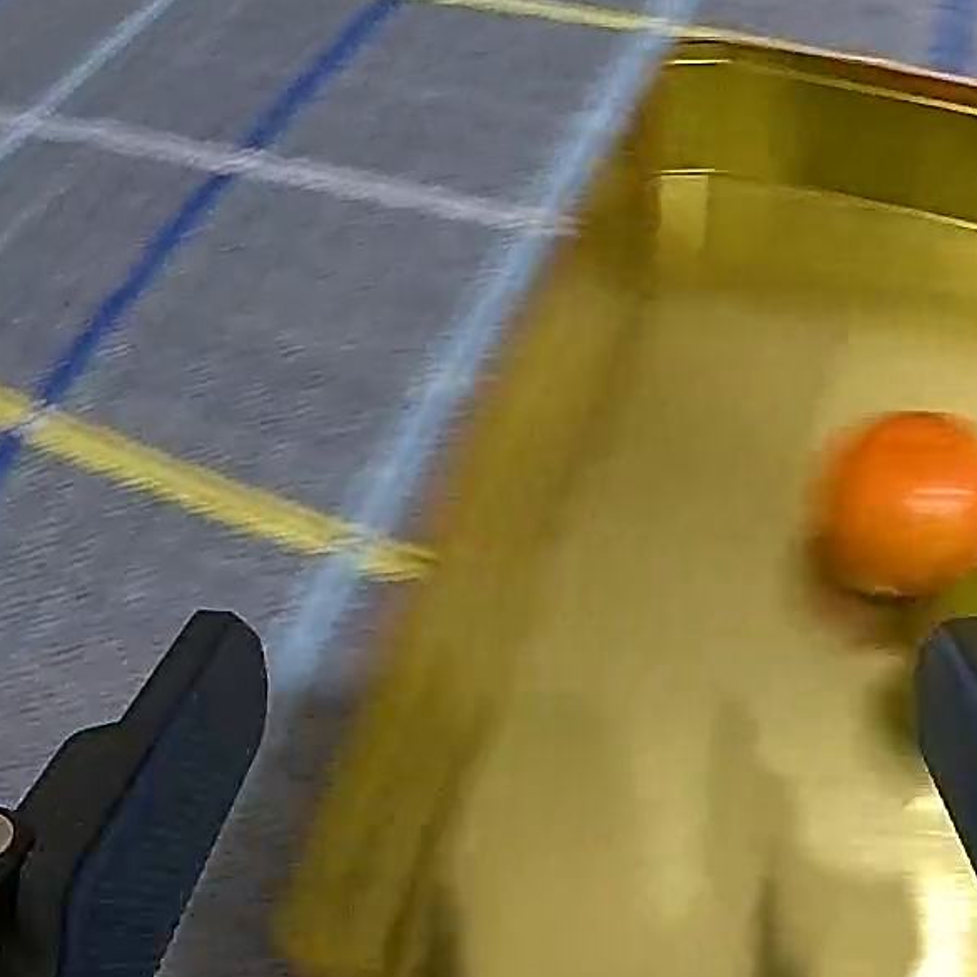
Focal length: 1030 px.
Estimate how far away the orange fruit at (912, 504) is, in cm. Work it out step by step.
Real size: about 3.7 cm
Endpoints: (912, 413), (912, 597)
Size in pixels = 597 - 413 = 184 px
Depth = focal length * real size / size in pixels = 1030 * 3.7 / 184 = 20.7 cm
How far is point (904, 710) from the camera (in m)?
0.194
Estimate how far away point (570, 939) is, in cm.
16.7
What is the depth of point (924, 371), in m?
0.249
